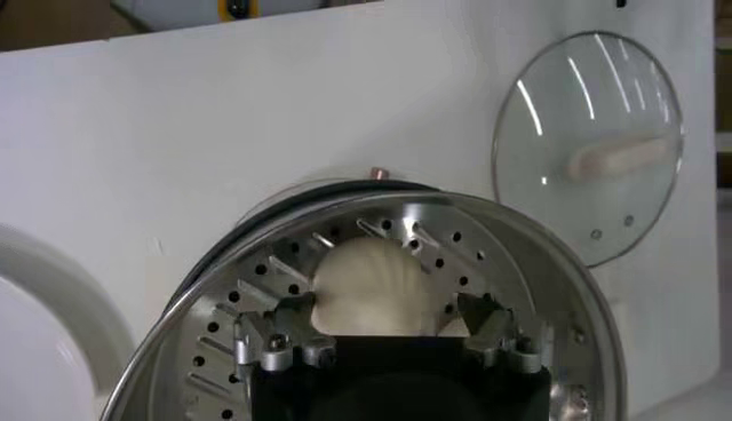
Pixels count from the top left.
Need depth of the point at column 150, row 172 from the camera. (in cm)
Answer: 34.0 cm
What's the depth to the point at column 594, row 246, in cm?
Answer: 48.4 cm
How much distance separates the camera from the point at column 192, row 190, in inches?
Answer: 13.8 in
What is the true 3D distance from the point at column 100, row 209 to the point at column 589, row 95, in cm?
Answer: 54.0 cm
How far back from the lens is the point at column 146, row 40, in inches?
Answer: 12.9 in
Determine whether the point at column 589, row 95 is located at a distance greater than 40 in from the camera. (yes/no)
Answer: no
